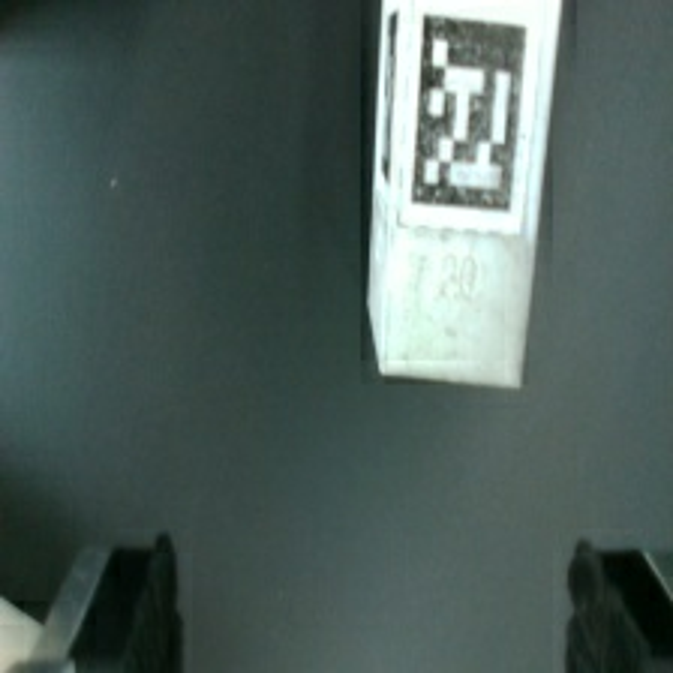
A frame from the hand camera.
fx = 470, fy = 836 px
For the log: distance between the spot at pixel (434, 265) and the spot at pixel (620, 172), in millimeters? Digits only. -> 65
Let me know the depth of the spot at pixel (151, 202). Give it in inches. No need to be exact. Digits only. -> 5
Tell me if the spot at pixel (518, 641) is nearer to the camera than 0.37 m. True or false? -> True.
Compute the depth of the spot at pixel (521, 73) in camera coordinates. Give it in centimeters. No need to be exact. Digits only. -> 9
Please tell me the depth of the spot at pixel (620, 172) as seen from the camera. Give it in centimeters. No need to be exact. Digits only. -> 13
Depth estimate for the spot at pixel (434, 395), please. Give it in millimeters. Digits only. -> 135
